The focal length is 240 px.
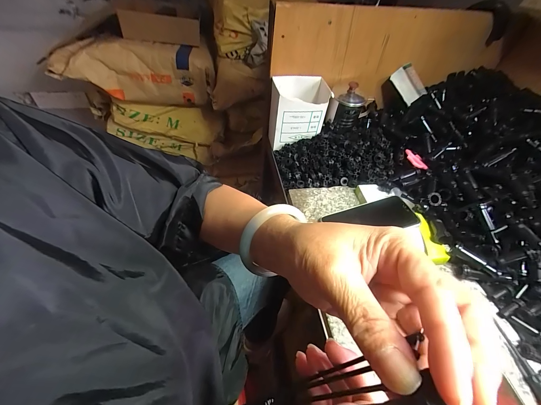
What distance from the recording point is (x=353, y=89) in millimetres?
535

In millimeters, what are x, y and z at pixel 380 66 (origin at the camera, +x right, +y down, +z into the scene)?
(258, -318, 562)

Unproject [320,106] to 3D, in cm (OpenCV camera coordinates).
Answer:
(11.2, -21.1, 53.1)

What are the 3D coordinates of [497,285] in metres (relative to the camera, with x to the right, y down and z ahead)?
(0.354, 0.129, 0.371)

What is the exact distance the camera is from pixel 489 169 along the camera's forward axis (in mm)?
454

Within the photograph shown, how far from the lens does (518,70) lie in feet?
1.940

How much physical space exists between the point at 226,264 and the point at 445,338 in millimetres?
478

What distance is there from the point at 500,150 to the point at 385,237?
1.720ft

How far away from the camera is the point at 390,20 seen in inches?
19.90

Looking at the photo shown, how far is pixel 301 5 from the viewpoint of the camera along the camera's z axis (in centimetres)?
43.1

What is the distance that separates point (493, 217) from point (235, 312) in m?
0.500

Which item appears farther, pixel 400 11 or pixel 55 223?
pixel 400 11

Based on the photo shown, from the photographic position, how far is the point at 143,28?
2.918ft

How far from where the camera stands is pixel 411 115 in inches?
22.84

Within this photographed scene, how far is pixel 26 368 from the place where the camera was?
13.9 centimetres

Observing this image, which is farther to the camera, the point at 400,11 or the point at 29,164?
the point at 400,11

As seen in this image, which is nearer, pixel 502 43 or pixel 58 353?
pixel 58 353

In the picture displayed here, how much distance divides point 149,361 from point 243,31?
1.005 m

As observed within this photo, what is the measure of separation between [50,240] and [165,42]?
1.003 metres

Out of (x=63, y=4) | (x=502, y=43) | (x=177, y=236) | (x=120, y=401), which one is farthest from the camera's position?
(x=63, y=4)

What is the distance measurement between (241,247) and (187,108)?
3.243 ft

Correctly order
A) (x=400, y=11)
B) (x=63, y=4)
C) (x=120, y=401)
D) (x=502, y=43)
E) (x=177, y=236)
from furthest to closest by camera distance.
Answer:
(x=63, y=4)
(x=502, y=43)
(x=400, y=11)
(x=177, y=236)
(x=120, y=401)

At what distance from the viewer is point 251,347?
0.786 m
